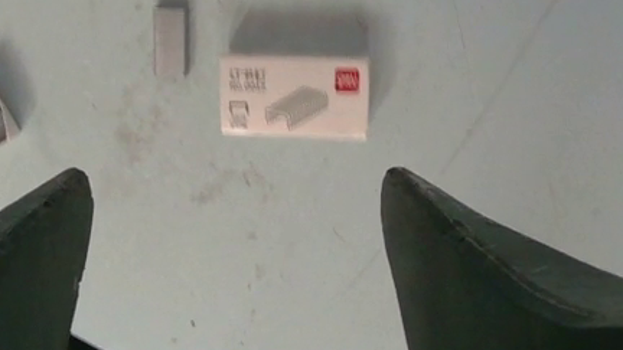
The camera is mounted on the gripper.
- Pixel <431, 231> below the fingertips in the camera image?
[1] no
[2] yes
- [2] yes
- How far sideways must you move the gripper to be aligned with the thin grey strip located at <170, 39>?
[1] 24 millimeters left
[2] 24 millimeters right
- [1] 24 millimeters left
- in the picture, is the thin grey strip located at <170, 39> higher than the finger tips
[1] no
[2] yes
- [2] yes
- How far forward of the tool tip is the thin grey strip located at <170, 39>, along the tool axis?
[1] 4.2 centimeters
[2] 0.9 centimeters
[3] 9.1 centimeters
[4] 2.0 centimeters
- [3] 9.1 centimeters
